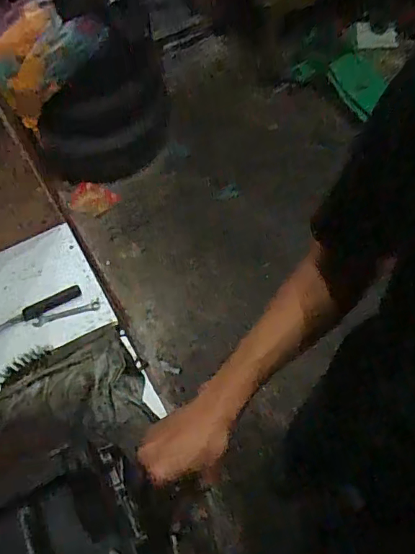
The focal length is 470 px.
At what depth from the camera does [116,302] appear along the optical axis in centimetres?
148.6

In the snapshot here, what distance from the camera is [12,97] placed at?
138.8cm

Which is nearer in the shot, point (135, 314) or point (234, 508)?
point (234, 508)

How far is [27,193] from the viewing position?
83.0 cm

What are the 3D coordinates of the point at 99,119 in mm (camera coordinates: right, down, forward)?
(-367, -531, 1600)

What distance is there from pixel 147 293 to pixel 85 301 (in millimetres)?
732

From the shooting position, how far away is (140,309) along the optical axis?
150.9cm

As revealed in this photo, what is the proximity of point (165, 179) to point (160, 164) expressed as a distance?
57 millimetres

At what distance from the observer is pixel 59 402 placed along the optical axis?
0.643 m

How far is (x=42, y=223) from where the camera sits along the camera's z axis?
890 millimetres

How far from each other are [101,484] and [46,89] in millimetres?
1251

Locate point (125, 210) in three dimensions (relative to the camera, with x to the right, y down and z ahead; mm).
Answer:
(-308, -247, 1765)

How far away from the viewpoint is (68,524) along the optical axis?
0.464 metres

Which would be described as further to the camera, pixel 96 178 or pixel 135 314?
pixel 96 178

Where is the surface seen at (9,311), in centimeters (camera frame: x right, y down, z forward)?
(-35.2, 6.2, 82.2)

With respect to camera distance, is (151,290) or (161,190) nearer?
(151,290)

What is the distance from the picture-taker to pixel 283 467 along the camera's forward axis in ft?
2.230

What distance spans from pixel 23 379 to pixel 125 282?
2.805ft

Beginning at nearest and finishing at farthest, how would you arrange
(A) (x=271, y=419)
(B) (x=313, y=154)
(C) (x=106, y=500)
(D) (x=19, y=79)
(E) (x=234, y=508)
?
1. (C) (x=106, y=500)
2. (E) (x=234, y=508)
3. (A) (x=271, y=419)
4. (D) (x=19, y=79)
5. (B) (x=313, y=154)

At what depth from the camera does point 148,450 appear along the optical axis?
16.98 inches

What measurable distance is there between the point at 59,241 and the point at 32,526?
0.554 metres

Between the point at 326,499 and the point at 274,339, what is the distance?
0.326 meters

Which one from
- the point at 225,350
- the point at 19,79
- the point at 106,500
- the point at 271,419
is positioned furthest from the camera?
the point at 225,350
